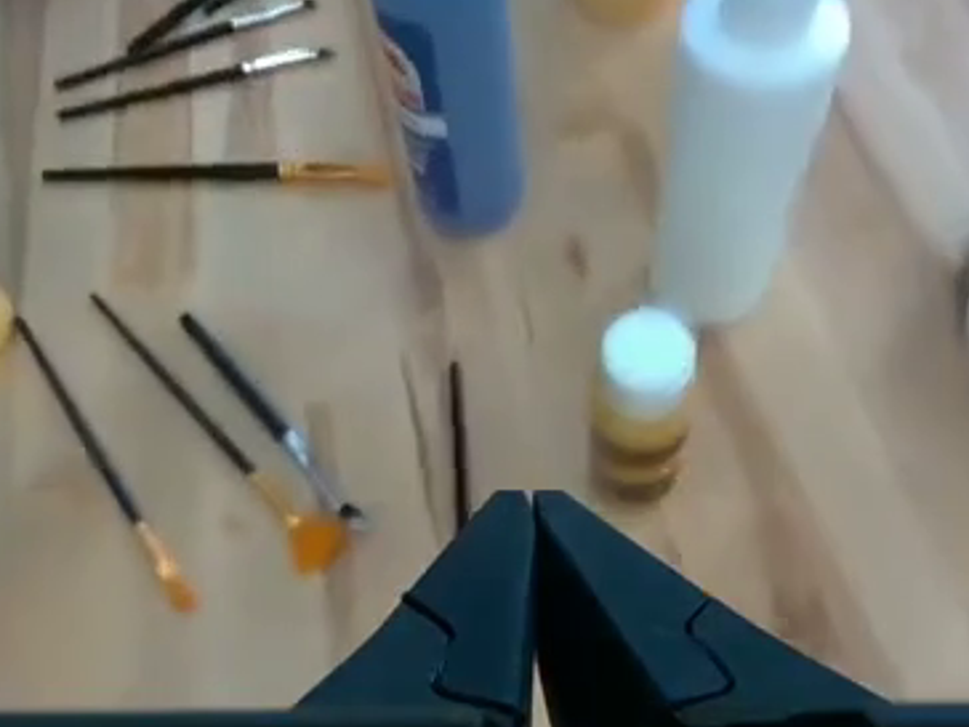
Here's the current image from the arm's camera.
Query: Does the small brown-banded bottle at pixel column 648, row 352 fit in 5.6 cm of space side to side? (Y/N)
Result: Y
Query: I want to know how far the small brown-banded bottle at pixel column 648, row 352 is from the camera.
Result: 24.7 cm
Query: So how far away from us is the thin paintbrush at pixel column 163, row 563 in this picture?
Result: 34.0 cm
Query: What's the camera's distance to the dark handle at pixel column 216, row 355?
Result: 37.8 cm
